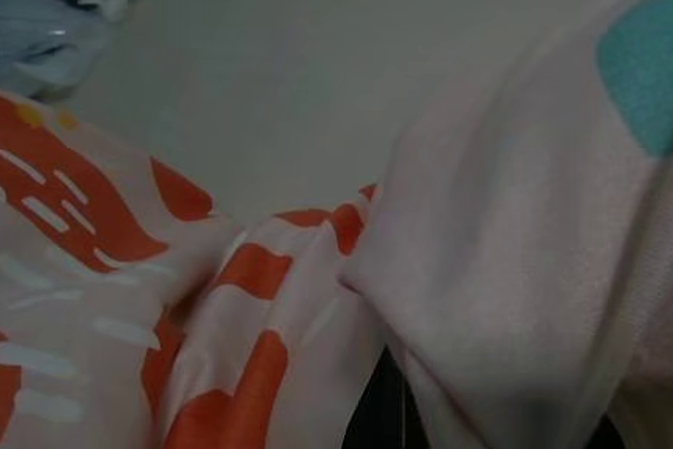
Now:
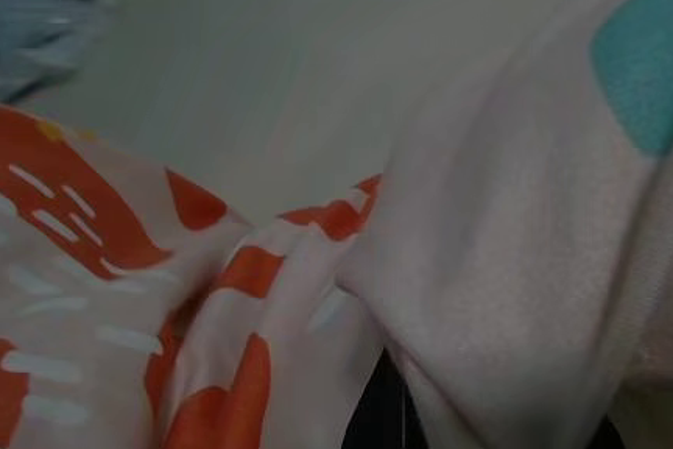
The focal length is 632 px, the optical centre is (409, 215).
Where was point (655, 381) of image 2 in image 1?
on the gripper
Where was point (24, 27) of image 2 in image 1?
[25, 36]
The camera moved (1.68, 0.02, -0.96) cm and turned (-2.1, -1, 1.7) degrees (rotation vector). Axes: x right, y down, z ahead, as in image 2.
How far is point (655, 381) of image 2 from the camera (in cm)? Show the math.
Same point in image 1: it moves with the camera, so can't triangulate
Depth ≈ 6.8 cm
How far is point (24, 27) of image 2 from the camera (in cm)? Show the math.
Same point in image 1: (25, 36)
Lens distortion: small
Corrected for the turn = (25, 36) rotated by (2.1, 1, -1.7) degrees = (30, 24)
Shift in x = 30 - 24 = 6 px, too small to triangulate
Depth ≈ 94.1 cm
